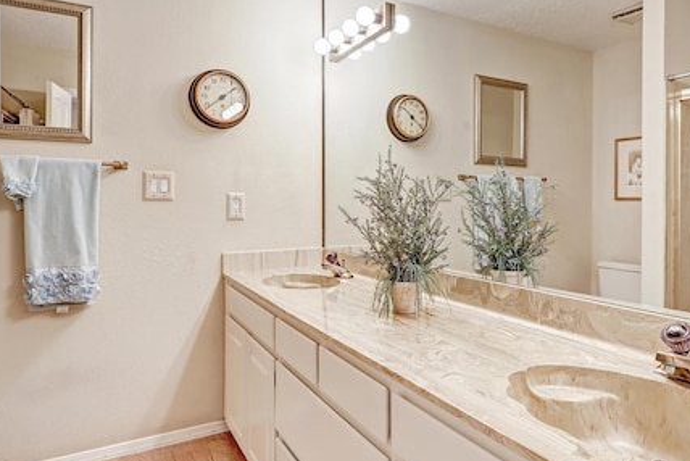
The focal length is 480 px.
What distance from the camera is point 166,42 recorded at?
7.29ft

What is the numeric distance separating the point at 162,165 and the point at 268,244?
603mm

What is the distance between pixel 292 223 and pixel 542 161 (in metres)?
1.46

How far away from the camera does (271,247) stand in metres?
2.46

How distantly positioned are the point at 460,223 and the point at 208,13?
62.8 inches

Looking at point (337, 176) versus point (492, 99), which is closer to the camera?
point (492, 99)

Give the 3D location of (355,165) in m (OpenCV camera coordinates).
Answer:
(0.06, -0.31, 2.27)

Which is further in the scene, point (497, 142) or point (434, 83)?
point (434, 83)

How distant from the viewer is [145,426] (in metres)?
2.30

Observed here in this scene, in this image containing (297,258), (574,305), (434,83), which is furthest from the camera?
(297,258)

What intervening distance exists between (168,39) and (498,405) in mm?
2116

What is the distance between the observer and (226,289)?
7.71ft

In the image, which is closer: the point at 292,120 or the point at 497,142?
the point at 497,142

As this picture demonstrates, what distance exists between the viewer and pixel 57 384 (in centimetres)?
215

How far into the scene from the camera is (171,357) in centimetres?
233

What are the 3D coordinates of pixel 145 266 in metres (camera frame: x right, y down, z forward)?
(-0.86, 0.15, 2.25)

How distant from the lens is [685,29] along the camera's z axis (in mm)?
937

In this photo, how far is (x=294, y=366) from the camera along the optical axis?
1.46m

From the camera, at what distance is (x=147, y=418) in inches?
90.7

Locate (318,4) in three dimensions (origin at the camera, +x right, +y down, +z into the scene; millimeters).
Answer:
(-129, -1182, 2475)

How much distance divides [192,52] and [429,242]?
151 cm

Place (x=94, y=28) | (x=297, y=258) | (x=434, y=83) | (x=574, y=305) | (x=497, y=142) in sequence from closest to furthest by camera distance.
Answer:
(x=574, y=305), (x=497, y=142), (x=434, y=83), (x=94, y=28), (x=297, y=258)
